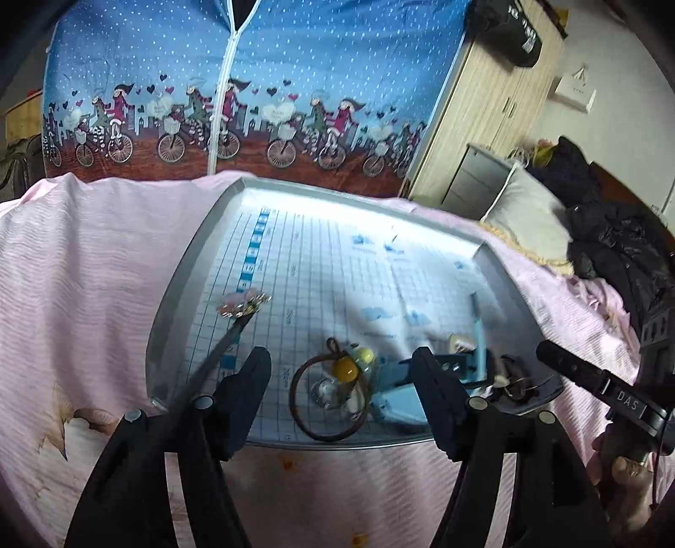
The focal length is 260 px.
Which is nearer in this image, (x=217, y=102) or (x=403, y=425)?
(x=403, y=425)

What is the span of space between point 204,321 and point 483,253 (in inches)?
14.24

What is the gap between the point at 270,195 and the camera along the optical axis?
272 mm

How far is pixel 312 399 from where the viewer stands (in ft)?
0.494

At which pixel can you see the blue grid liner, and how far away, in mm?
(274,270), 216 mm

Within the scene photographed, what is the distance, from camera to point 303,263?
0.231 meters

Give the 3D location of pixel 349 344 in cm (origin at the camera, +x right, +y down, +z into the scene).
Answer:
(0.8, 4.4, 18.5)

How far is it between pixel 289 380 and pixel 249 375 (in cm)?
7.7

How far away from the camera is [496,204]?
70.4 cm

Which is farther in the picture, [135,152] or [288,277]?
[135,152]

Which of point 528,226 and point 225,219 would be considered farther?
point 528,226

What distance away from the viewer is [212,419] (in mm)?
65

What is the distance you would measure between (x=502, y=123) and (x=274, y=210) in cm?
129.1

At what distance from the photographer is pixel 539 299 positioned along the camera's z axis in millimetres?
323

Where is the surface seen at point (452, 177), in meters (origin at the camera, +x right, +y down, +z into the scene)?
(0.551, -0.514, 1.092)

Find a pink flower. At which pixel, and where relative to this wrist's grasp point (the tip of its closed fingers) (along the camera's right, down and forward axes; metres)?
[244, 304], offset (-0.070, -0.020, 0.053)

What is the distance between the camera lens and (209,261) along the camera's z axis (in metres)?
0.193

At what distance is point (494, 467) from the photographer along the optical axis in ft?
0.146

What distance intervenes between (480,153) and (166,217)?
119.0 centimetres

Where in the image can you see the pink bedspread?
[85, 261]

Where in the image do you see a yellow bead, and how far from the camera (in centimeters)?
(344, 369), 15.7 centimeters
